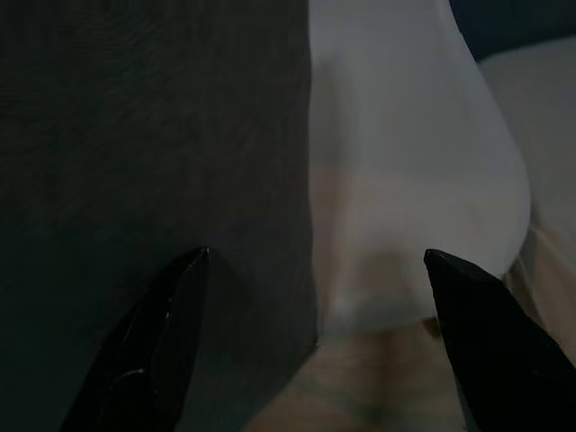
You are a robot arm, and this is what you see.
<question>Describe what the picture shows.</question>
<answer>A dimly lit close view shows a dark grey surface on the left beside a smooth white object with a rounded edge, with two black gripper fingers reaching in from the bottom.</answer>
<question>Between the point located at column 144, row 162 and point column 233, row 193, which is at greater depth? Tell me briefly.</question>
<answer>Probably point column 233, row 193.</answer>
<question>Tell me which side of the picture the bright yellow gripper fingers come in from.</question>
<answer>The gripper fingers are black, not yellow; they come in from the bottom.</answer>
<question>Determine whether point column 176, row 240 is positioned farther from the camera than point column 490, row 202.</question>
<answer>no</answer>
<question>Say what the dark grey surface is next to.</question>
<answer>A white object with a rounded edge</answer>
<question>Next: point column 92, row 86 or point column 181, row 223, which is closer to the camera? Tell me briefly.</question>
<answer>Point column 92, row 86, by the look of it.</answer>
